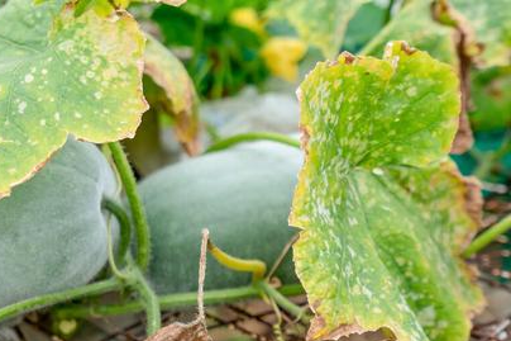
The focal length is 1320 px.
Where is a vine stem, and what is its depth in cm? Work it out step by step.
Location: (172, 302)
Edges: (56, 315), (301, 287)
Size in pixels = √((301 - 56)² + (315 - 287)²) = 247 px
True size ≈ 24.2 cm
Distance from the camera = focal length × true size / size in pixels = 1320 × 24.2 / 247 = 129.3 cm
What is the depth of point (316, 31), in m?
1.504
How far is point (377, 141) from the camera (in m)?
1.196
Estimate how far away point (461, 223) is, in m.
1.317
